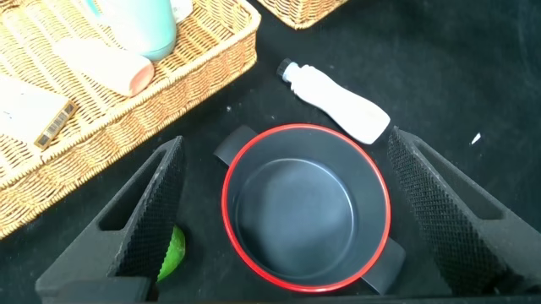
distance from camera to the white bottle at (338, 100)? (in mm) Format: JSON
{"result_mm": 324}
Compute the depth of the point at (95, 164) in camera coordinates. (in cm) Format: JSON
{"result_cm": 28.9}
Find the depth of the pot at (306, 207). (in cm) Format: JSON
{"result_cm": 30.0}
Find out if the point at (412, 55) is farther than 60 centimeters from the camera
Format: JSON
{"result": false}
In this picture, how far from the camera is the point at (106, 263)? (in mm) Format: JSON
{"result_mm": 65}
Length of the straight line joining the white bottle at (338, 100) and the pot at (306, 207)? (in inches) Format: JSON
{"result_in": 5.2}
